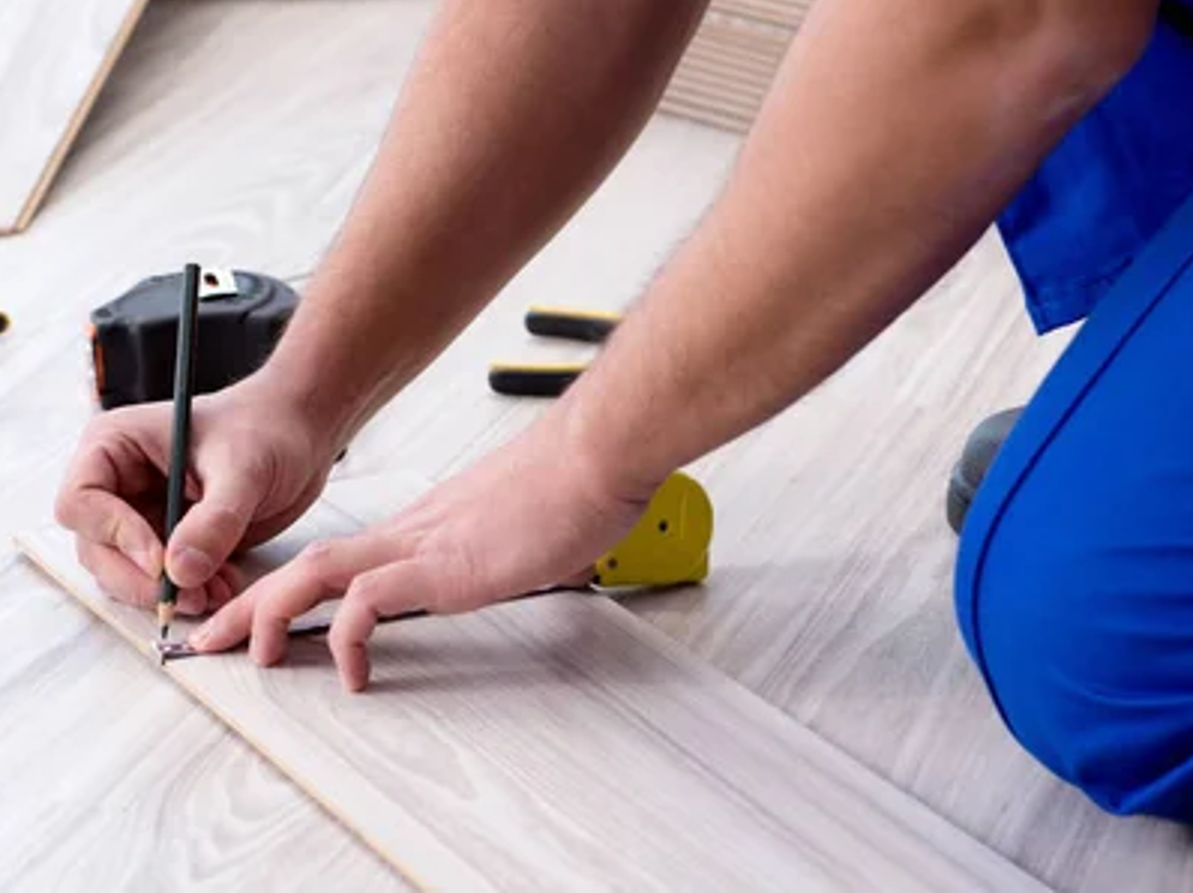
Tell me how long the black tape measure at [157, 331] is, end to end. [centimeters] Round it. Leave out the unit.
10
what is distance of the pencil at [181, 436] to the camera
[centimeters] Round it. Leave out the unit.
131
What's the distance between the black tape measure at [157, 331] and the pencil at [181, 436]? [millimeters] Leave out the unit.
194
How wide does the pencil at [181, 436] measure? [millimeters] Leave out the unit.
7
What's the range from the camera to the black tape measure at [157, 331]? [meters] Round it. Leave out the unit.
1.50
